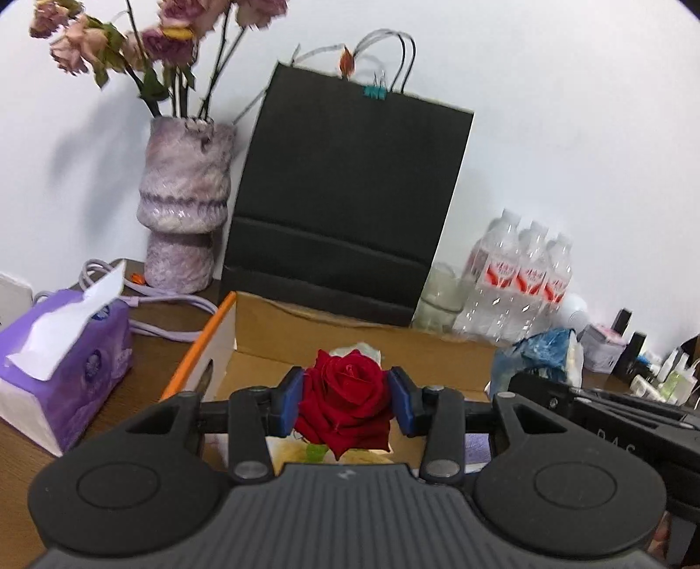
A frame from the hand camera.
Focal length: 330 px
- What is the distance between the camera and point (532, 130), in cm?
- 44.0 cm
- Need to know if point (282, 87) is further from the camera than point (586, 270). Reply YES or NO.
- NO
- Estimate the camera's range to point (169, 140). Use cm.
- 32.2 cm
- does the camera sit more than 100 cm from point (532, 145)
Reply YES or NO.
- NO
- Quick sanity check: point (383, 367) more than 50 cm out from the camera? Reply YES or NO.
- NO
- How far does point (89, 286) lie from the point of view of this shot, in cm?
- 33.6 cm
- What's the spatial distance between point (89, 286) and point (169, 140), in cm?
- 21.8 cm
